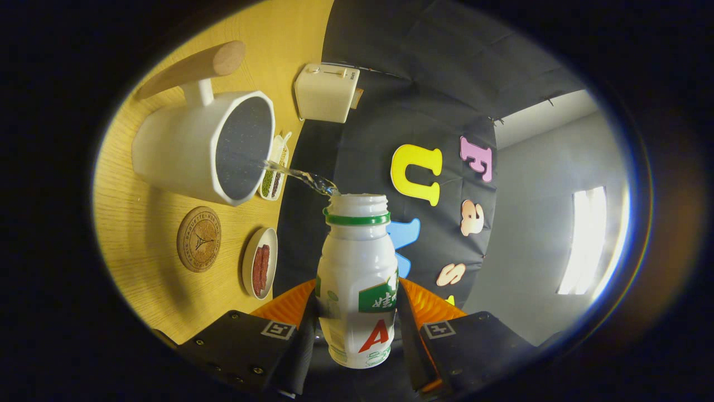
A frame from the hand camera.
Estimate the distance between the camera and the spot at (492, 109). (Unit: cm) Tell me briefly.
Answer: Its depth is about 111cm.
How far away from the viewer does the spot at (403, 77) sit, in cm? Tell me briefly.
Answer: About 96cm.
Work out how far the spot at (492, 109) is from the spot at (461, 305). (Unit: cm) Tell me briefly.
Answer: Around 194cm.
